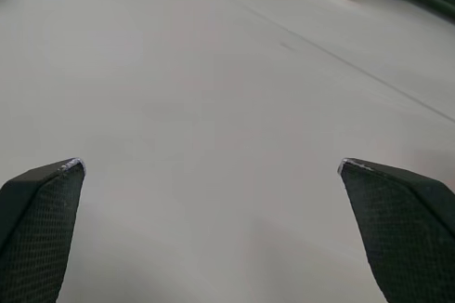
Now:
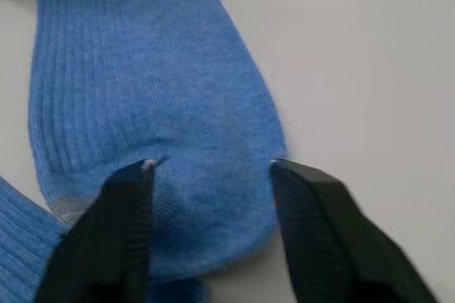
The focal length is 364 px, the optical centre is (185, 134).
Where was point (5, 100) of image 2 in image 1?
out of view
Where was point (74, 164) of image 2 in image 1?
out of view
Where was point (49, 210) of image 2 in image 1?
out of view
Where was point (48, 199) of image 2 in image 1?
out of view
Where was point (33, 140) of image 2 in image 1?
out of view
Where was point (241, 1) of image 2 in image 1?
out of view
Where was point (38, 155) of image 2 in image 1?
out of view
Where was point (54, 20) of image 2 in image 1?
out of view
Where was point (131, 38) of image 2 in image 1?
out of view
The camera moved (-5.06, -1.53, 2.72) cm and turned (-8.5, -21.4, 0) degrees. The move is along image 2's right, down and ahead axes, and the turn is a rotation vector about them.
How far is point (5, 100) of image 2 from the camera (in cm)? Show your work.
In image 1: out of view, so can't triangulate
Estimated depth ≈ 12.7 cm
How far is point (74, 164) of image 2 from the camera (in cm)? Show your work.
In image 1: out of view, so can't triangulate
Estimated depth ≈ 11.3 cm
